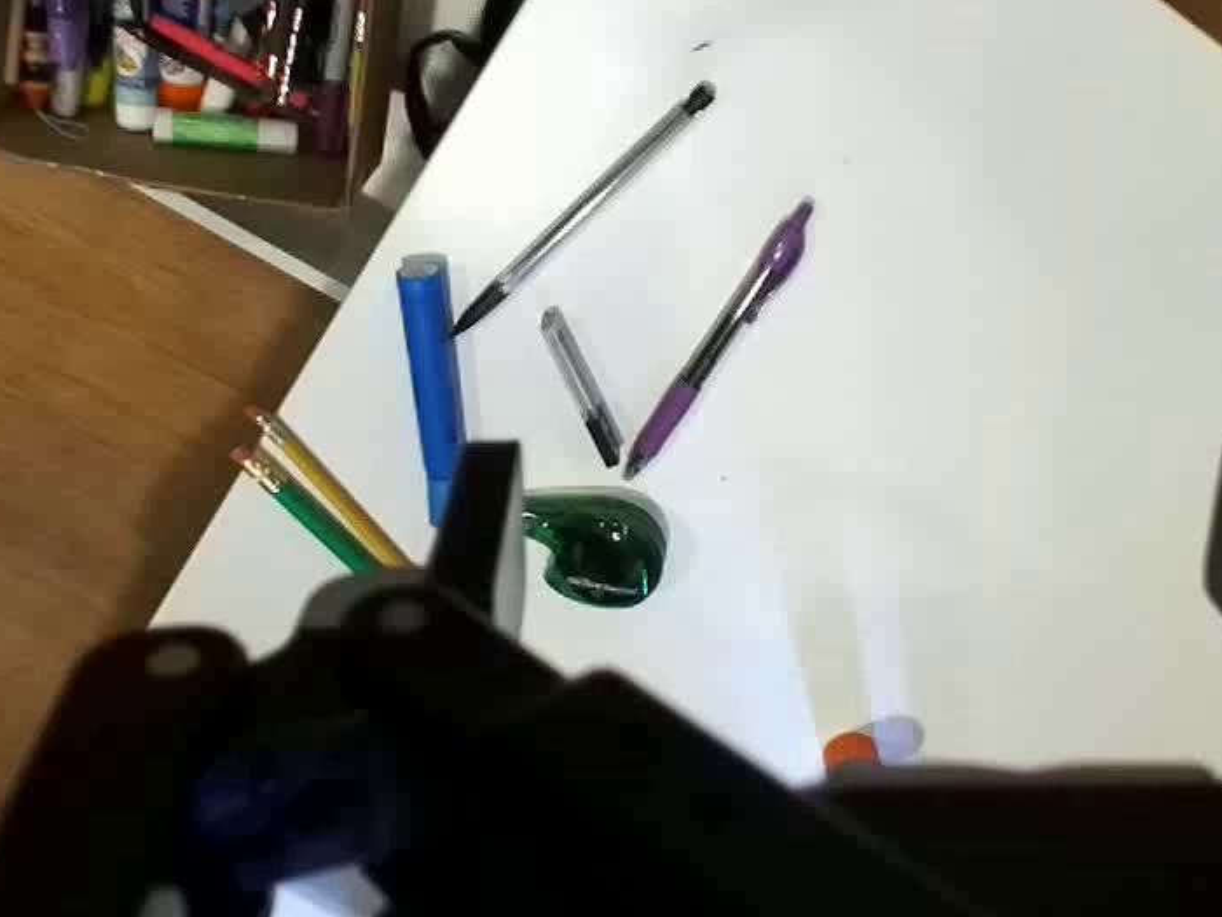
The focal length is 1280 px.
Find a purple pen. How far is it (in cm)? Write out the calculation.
Pixel: (786, 243)
Edge pixels: (631, 477), (812, 207)
Size in pixels = √((812 − 631)² + (477 − 207)²) = 325 px
Physical size ≈ 13.6 cm
Distance = focal length × physical size / size in pixels = 1280 × 13.6 / 325 = 53.6 cm
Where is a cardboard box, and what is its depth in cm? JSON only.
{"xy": [306, 182], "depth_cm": 73.2}
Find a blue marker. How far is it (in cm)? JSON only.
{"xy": [421, 278], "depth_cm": 49.9}
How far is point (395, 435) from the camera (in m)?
0.543
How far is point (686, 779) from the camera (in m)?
0.088
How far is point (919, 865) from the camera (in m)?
0.083
